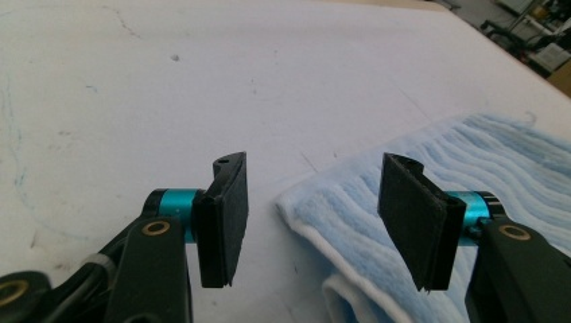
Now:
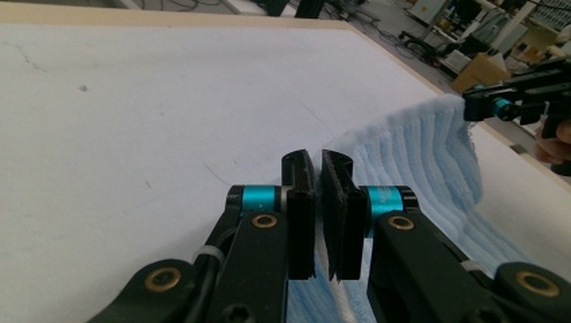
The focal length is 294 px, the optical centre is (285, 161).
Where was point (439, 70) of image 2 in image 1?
[528, 67]
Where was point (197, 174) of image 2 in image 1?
[294, 165]
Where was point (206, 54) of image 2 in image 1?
[298, 29]
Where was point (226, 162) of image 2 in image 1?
[326, 154]
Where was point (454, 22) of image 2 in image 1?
[552, 11]
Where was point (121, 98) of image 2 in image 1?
[213, 71]
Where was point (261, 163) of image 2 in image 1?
[364, 159]
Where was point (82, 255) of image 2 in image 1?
hidden
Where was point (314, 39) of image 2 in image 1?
[409, 20]
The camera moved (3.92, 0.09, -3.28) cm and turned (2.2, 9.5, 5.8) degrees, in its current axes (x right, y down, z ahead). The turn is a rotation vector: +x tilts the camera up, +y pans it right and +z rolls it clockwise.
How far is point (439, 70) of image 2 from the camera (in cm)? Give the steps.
In image 1: (528, 67)
Lens distortion: small
Without the rotation = (528, 67) rotated by (-2.2, -9.5, -5.8) degrees = (445, 70)
Parallax in x = 445 − 439 = 6 px, too small to triangulate
Estimated depth ≈ 303.8 cm
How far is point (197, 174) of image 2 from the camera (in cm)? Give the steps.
In image 1: (294, 165)
Lens distortion: small
Without the rotation = (294, 165) rotated by (-2.2, -9.5, -5.8) degrees = (246, 178)
Parallax in x = 246 − 197 = 49 px
Pixels from centre = 246 − 285 = -39 px
Depth = (focal length × move right − pixels from centre × move ahead) ÷ parallax = (294 × 3.92 − (-39) × (-3.28)) ÷ 49 = (1152.48 − 127.92) ÷ 49 = 1024.56 ÷ 49 = 20.9 cm
